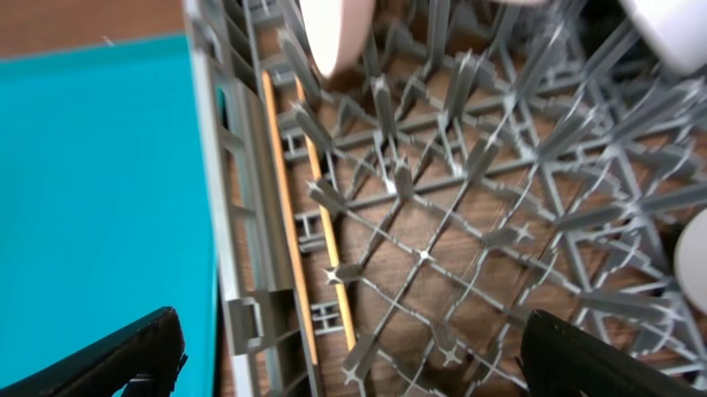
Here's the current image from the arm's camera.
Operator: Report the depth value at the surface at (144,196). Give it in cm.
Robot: 33.6
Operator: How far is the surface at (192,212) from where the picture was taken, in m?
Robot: 0.325
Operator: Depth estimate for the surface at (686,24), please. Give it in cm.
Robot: 18.7
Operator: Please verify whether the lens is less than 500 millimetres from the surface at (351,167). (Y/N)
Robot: Y
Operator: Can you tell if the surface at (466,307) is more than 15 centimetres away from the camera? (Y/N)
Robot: Y
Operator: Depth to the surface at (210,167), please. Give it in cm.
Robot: 21.8
